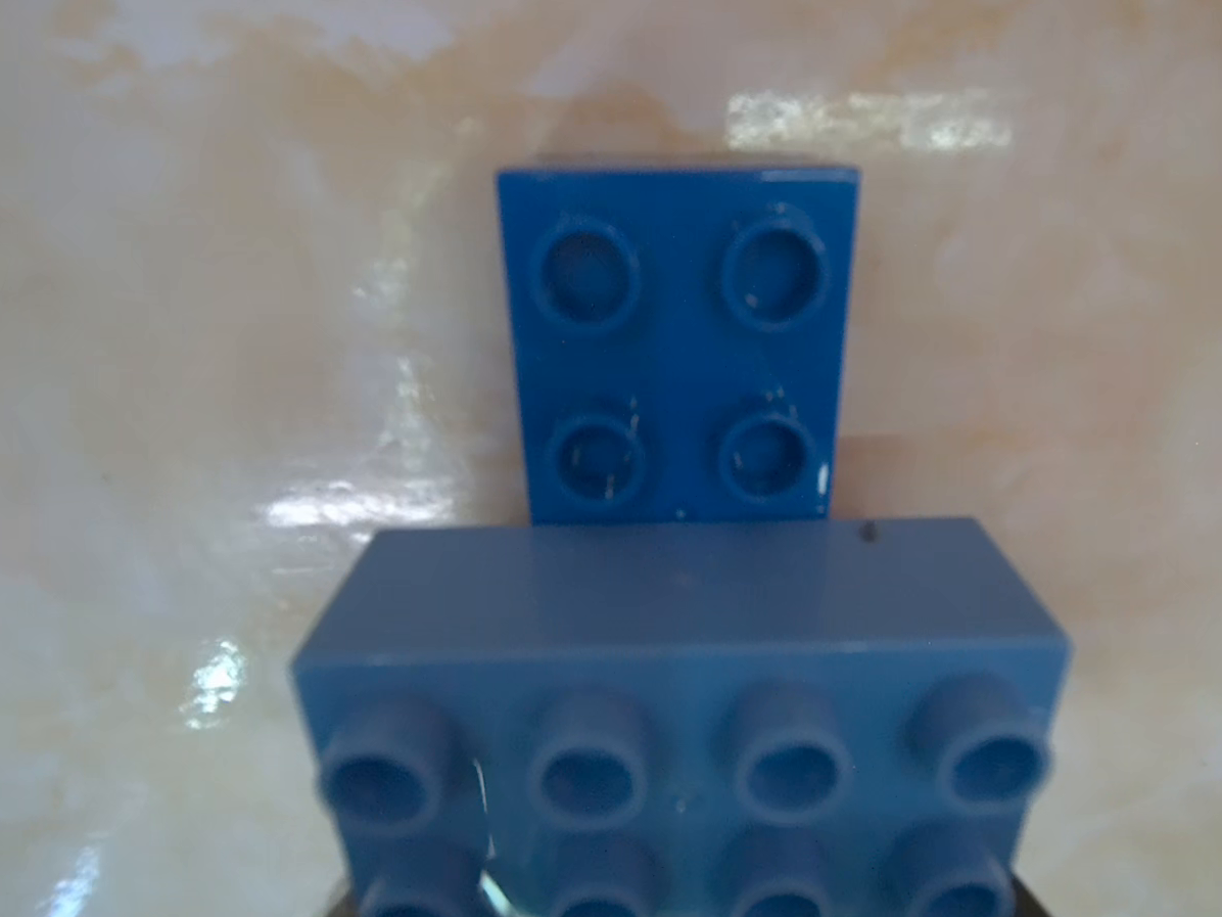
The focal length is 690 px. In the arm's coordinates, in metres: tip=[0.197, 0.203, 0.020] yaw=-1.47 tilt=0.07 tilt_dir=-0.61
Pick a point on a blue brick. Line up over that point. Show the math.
Blue brick: at (703, 378)
Where the gripper would land: (675, 762)
Offset right in the image: about 0.002 m
Offset up in the image: about 0.064 m
Image right, in the arm's axes = (cos(yaw), sin(yaw)) = (cos(-1.47), sin(-1.47)) = (0.101, -0.995)
Image up, in the arm's axes = (-sin(yaw), cos(yaw)) = (0.995, 0.101)
Move = offset right * image right + offset up * image up = 0.002 * (0.101, -0.995) + 0.064 * (0.995, 0.101) = (0.064, 0.004) m
New position = tip + move = (0.197, 0.203) + (0.064, 0.004) = (0.261, 0.207) m
Distance to move = sqrt(0.064^2 + 0.004^2) = 0.064 m
Lined up already (within 0.02 m)? 0.064 >= 0.02, so no
